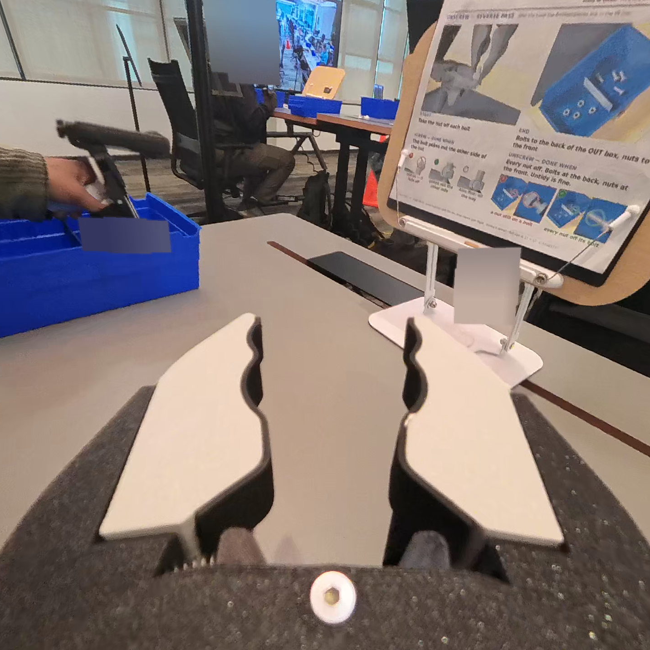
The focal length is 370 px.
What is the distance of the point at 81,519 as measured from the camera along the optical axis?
0.200 ft

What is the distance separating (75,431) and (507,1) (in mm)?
605

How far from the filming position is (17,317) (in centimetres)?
46.3

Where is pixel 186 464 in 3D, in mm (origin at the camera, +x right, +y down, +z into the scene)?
(-27, 27, 71)

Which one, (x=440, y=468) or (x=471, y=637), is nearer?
(x=471, y=637)

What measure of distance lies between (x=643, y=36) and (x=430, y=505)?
44.1cm

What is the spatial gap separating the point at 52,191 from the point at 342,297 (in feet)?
1.373

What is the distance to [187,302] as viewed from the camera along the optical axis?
0.576m

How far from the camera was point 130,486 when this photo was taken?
66mm

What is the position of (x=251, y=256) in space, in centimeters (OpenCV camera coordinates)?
(-14.4, -13.3, 74.3)

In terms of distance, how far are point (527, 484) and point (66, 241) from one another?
74.9cm

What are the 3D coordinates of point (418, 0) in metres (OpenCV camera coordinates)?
(0.452, -1.545, 1.829)

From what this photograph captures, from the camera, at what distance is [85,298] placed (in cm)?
50.4

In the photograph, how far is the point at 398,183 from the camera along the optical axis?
50.8cm

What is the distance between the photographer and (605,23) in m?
0.327

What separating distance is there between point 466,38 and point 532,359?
40.3cm

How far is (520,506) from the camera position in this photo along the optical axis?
2.46 inches

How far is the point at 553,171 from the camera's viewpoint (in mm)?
370

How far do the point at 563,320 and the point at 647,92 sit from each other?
95.3 cm
